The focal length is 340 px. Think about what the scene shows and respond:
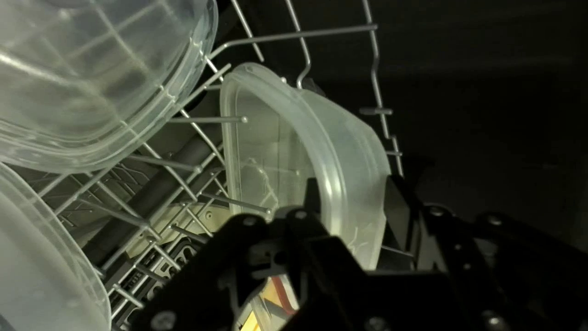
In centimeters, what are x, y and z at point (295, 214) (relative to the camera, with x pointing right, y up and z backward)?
(0.0, -1.8, -12.6)

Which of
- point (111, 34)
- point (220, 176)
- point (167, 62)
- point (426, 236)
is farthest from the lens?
point (220, 176)

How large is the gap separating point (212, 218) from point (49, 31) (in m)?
0.213

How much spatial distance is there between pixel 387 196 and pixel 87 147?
0.159 meters

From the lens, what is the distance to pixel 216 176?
1.019 ft

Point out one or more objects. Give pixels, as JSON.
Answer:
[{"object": "wire dish rack", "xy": [184, 181]}, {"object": "lunch box", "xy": [363, 156]}]

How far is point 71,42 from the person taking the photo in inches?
6.33

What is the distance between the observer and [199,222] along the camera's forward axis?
0.312 meters

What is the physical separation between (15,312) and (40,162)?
0.065 m

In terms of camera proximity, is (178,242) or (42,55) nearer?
(42,55)

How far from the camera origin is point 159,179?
0.852 ft

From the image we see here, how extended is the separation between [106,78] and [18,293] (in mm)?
109

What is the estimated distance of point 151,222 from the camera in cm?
25.9

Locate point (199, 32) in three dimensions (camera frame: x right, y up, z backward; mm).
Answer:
(-64, 89, -226)

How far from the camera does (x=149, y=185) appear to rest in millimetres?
255

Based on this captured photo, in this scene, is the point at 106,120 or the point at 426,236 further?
the point at 106,120

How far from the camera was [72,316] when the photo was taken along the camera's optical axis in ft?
0.496

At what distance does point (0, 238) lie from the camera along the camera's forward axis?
0.432 feet
